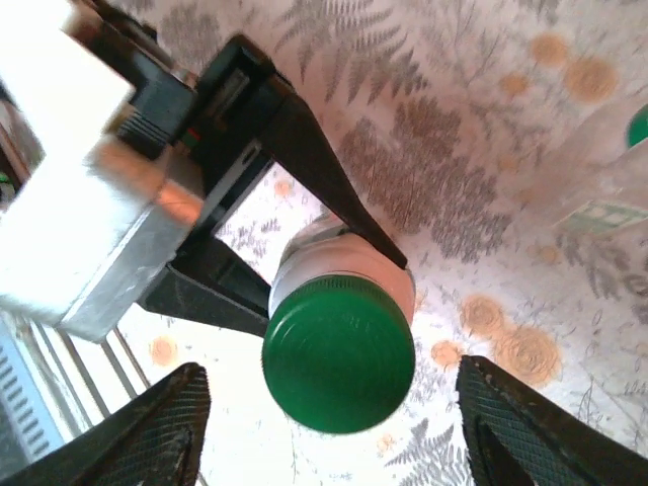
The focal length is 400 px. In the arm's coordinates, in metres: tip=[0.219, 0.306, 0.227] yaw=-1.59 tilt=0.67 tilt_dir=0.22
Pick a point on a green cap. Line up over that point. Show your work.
Green cap: pixel (338, 358)
Spot straight below the gripper: (333, 378)
Offset right in the image ≈ 0.001 m
Offset up in the image ≈ 0.005 m
Image right, in the arm's axes = (cos(yaw), sin(yaw)) = (cos(-1.59), sin(-1.59)) = (-0.019, -1.000)
Image up, in the arm's axes = (-sin(yaw), cos(yaw)) = (1.000, -0.019)
Move = offset right × image right + offset up × image up = 0.001 × (-0.019, -1.000) + 0.005 × (1.000, -0.019) = (0.005, -0.001) m
Goal = tip + move = (0.219, 0.306) + (0.005, -0.001) = (0.224, 0.305) m
Distance to move = √(0.005² + (-0.001)²) = 0.005 m
Lined up before moving (within 0.02 m)? 0.005 < 0.02, so yes
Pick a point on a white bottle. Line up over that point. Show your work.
White bottle: pixel (590, 191)
Spot straight below the gripper: (333, 378)
Offset right in the image ≈ 0.120 m
Offset up in the image ≈ 0.079 m
Image right, in the arm's axes = (cos(yaw), sin(yaw)) = (cos(-1.59), sin(-1.59)) = (-0.019, -1.000)
Image up, in the arm's axes = (-sin(yaw), cos(yaw)) = (1.000, -0.019)
Move = offset right × image right + offset up × image up = 0.120 × (-0.019, -1.000) + 0.079 × (1.000, -0.019) = (0.077, -0.122) m
Goal = tip + move = (0.219, 0.306) + (0.077, -0.122) = (0.296, 0.184) m
Distance to move = √(0.077² + (-0.122)²) = 0.144 m
Lined up before moving (within 0.02 m)? 0.144 ≥ 0.02, so no
